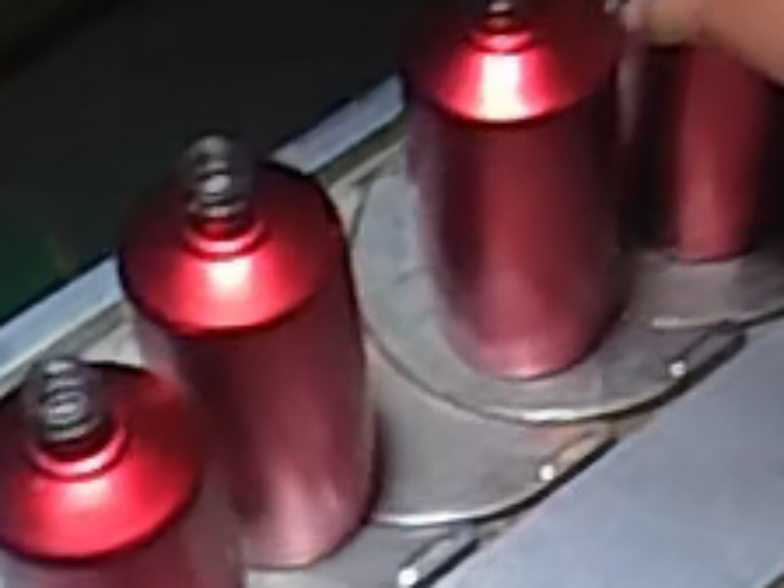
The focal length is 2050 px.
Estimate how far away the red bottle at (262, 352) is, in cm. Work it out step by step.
Endpoints: (196, 141), (326, 557)
Real span ≈ 16.1 cm
Apparent span = sqrt((326 - 196)^2 + (557 - 141)^2) = 436 px
Distance from the camera = focal length * real span / apparent span = 2050 * 16.1 / 436 = 75.7 cm
